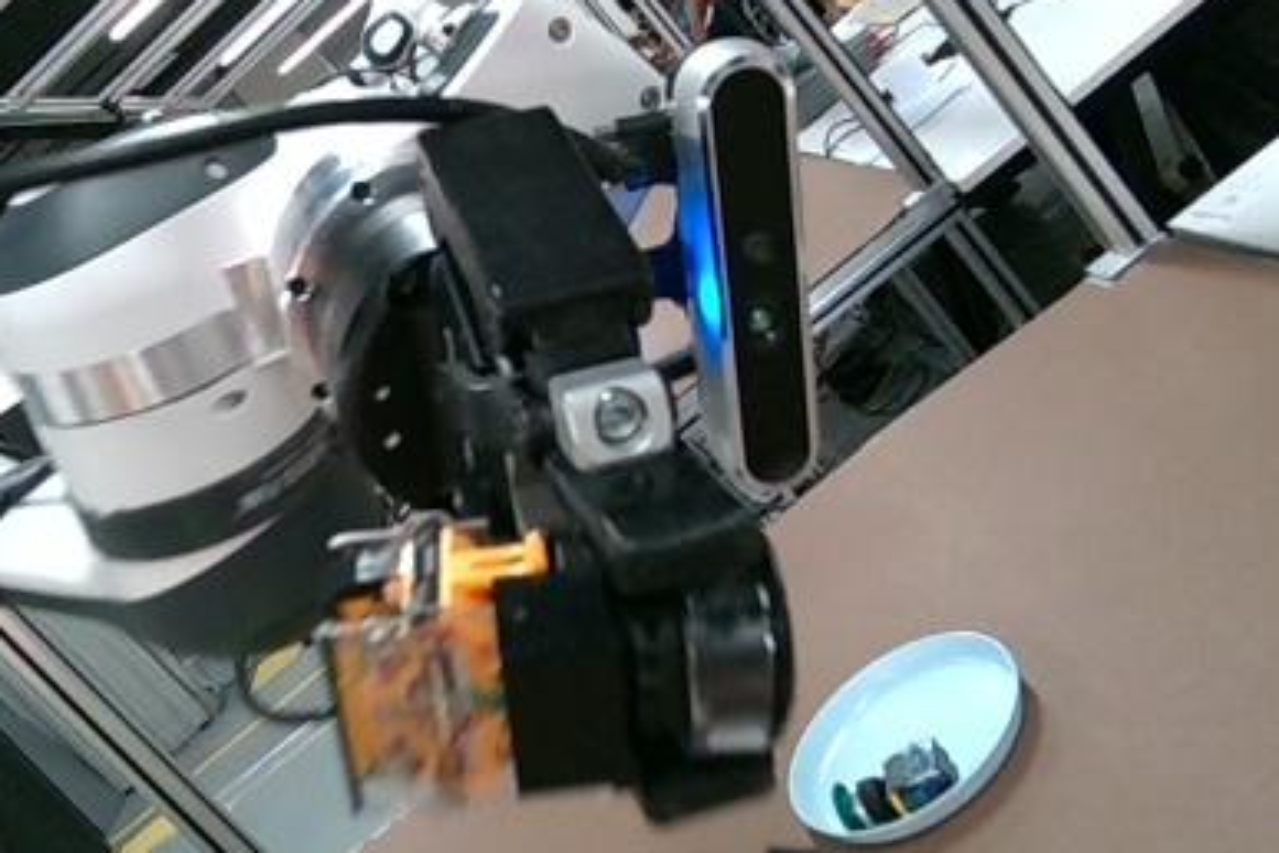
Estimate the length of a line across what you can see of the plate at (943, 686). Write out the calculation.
Physical size: about 18.3 cm
Edge pixels: (819, 831), (1004, 646)
Size in pixels = sqrt((1004 - 819)^2 + (831 - 646)^2) = 262 px
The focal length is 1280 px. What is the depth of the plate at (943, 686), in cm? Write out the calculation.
Distance from the camera = focal length * physical size / size in pixels = 1280 * 18.3 / 262 = 89.4 cm
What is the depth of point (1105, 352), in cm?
115.4
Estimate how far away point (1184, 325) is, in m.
1.094
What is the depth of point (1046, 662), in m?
0.874
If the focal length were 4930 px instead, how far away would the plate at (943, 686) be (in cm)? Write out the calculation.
Distance from the camera = focal length * physical size / size in pixels = 4930 * 18.3 / 262 = 344.3 cm
